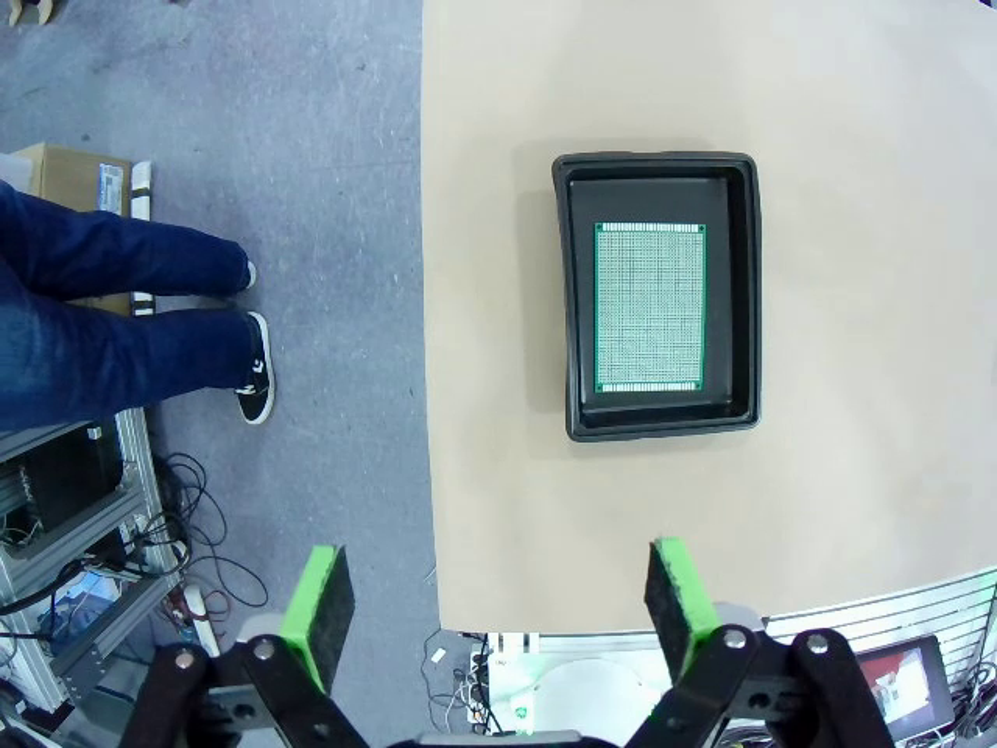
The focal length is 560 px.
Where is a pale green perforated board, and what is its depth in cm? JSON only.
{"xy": [648, 264], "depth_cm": 37.6}
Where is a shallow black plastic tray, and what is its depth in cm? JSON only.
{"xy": [642, 187], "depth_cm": 36.5}
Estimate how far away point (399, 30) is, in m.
1.130
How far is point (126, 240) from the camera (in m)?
0.812
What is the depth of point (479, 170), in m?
0.370
